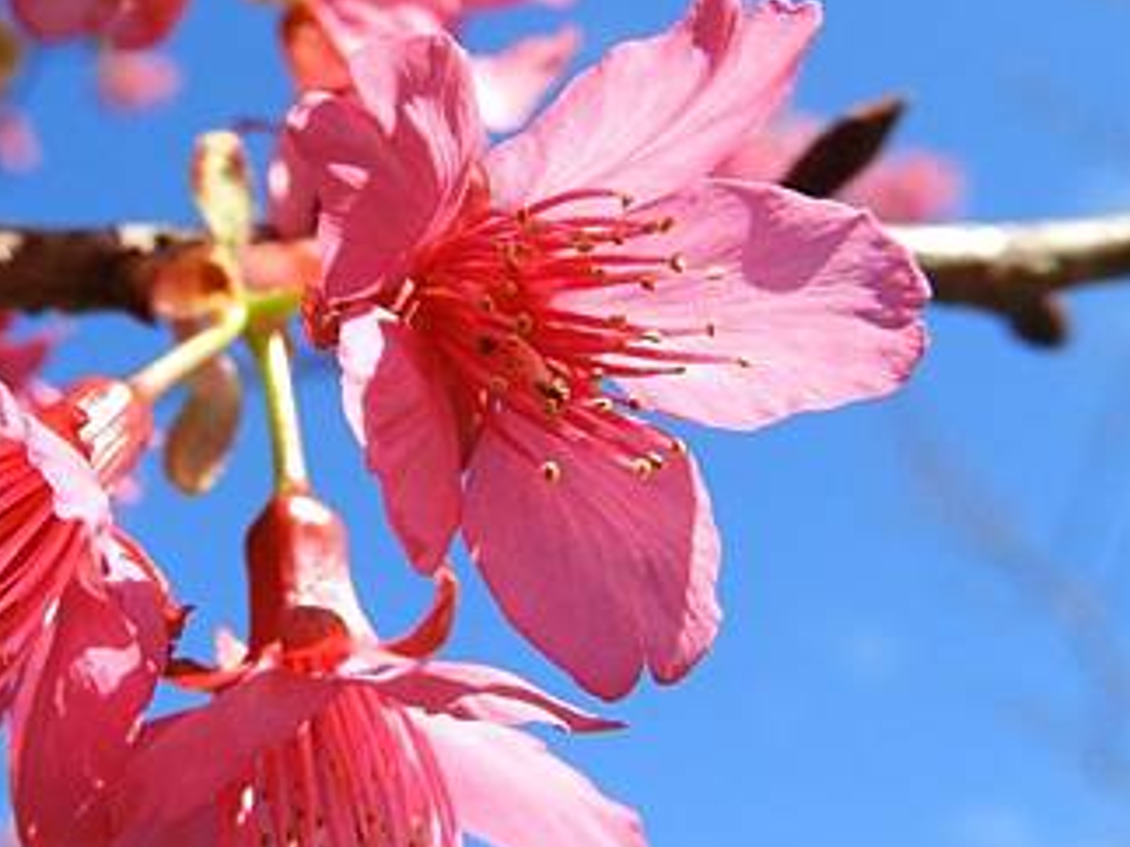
- camera depth of the green stem at 281,411: 14.1 cm
- the open blossom facing camera at 589,313 width across: 2.8 cm
- the pink petal at 662,103 camera depth: 12.8 cm
- physical length of the pink petal at 662,103: 1.6 cm
